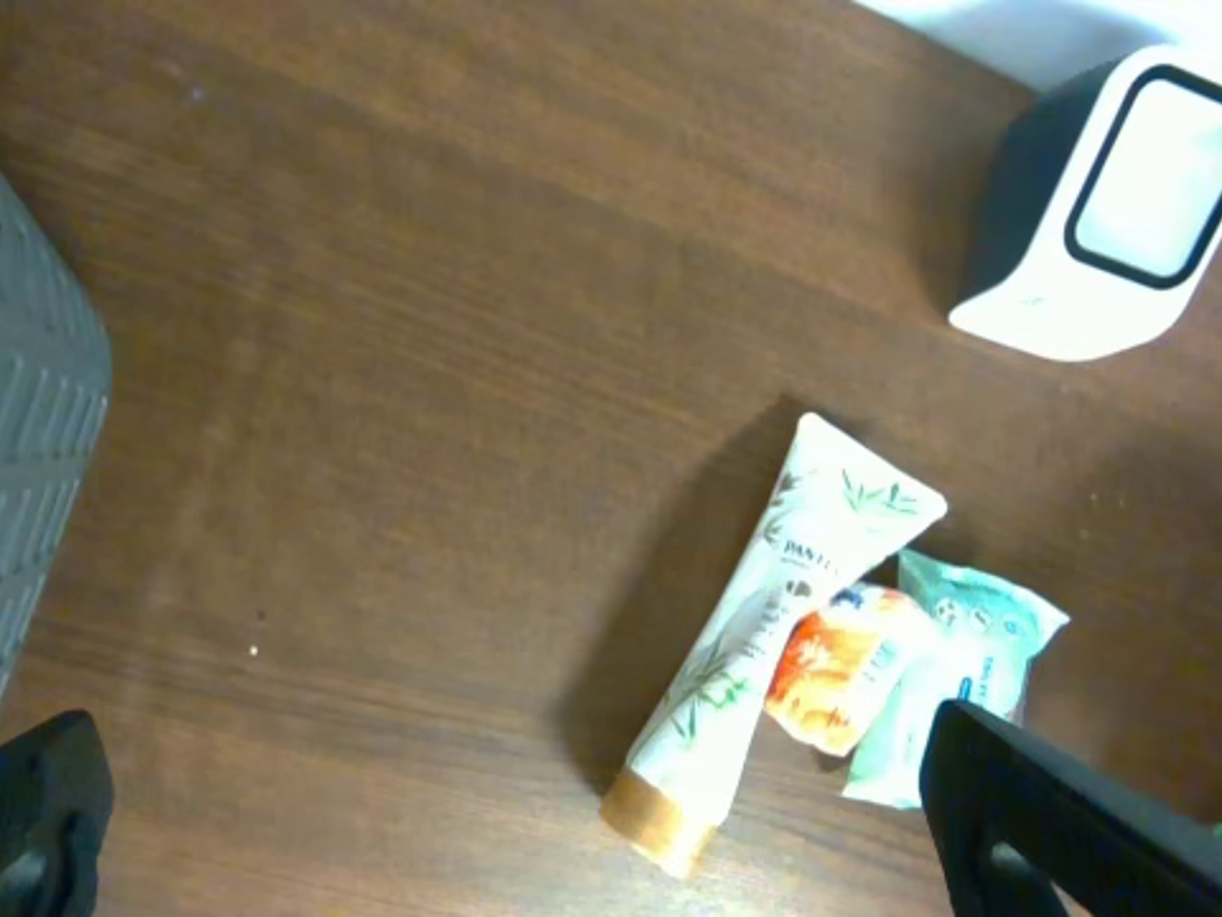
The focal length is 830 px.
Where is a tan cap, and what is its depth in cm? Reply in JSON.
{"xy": [668, 836], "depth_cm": 35.1}
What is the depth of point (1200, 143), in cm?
36.1
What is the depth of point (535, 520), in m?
0.387
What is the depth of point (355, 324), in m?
0.371
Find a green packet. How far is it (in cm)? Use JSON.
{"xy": [996, 620], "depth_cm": 38.2}
